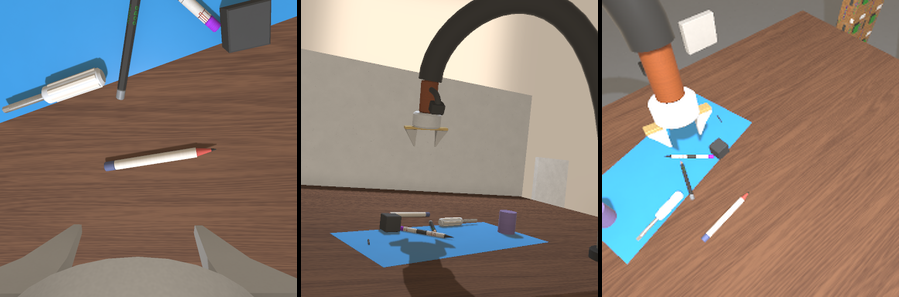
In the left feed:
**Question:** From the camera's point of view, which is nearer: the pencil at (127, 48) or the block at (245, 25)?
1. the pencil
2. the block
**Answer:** 2.

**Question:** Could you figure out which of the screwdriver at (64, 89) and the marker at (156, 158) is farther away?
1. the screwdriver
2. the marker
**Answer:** 2.

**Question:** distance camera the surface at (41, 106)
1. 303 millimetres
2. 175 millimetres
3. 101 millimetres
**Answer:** 1.

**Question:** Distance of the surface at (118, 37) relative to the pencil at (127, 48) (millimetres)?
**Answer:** 17 millimetres

